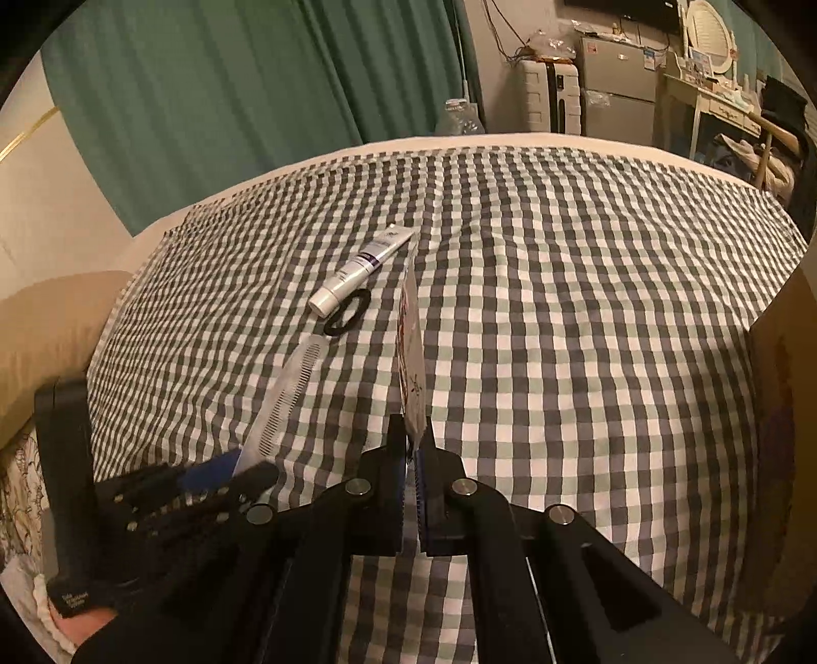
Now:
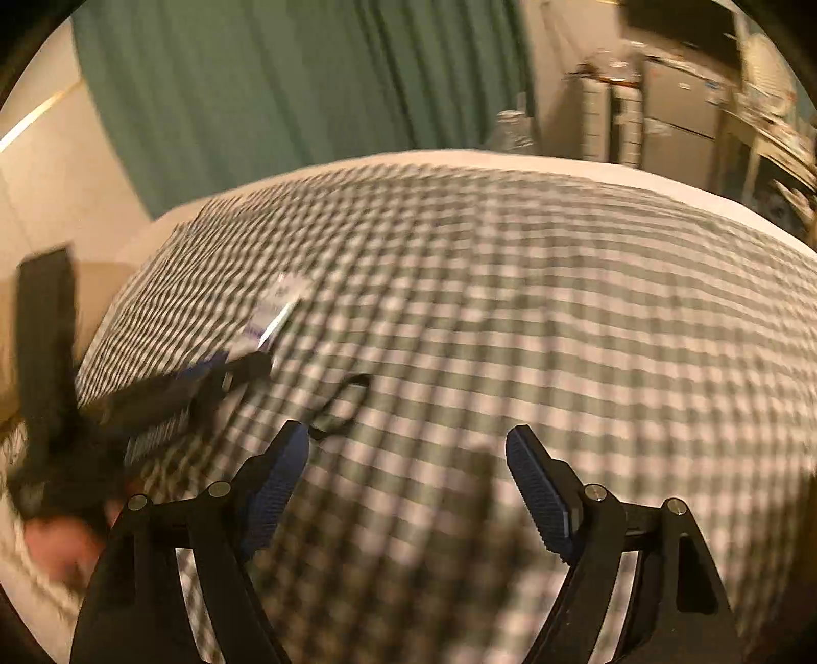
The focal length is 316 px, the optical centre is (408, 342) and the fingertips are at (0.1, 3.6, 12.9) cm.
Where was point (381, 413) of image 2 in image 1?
[377, 309]
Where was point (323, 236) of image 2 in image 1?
[310, 214]
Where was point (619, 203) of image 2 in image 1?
[538, 159]
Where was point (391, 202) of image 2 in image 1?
[361, 182]
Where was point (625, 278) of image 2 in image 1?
[543, 206]
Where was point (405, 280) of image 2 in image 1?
[380, 232]
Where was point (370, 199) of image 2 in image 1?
[343, 182]
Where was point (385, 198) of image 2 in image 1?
[355, 180]
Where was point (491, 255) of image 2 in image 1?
[441, 207]
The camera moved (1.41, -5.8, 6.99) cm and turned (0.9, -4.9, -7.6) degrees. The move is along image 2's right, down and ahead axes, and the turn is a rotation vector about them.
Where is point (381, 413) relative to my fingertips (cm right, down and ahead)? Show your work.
In image 1: (377, 309)
Lens distortion: small
Corrected for the turn = (377, 309) rotated by (-0.9, 4.9, 7.6) degrees = (408, 312)
Parallax in y = 312 - 413 = -101 px
Pixels from centre = 312 - 342 = -30 px
Depth = (focal length * move down - pixels from centre * move ahead) / parallax = (316 * (-5.8) - (-30) * 6.99) / (-101) = (-1832.8 - (-209.7)) / (-101) = -1623.1 / (-101) = 16.1 cm
Right of the camera = (x - centre x) * depth / focal length = (381 - 408) * 16.1 / 316 = -1.4 cm
Down from the camera = (y - centre y) * depth / focal length = (413 - 342) * 16.1 / 316 = 3.6 cm
Offset = (right, down, depth) - fingertips = (-1.4, 3.6, 16.1) - (0.1, 3.6, 12.9) = (-1.5, 0.0, 3.2) cm
Between the fingers? no
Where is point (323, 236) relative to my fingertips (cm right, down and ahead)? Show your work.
In image 1: (310, 214)
Lens distortion: too large to triangulate
Depth ~ 27.7 cm
Right of the camera ~ -7.9 cm
Down from the camera ~ -10.0 cm
Offset = (right, down, depth) - fingertips = (-7.9, -10.0, 27.7) - (0.1, 3.6, 12.9) = (-8.0, -13.6, 14.8) cm
Between the fingers? no
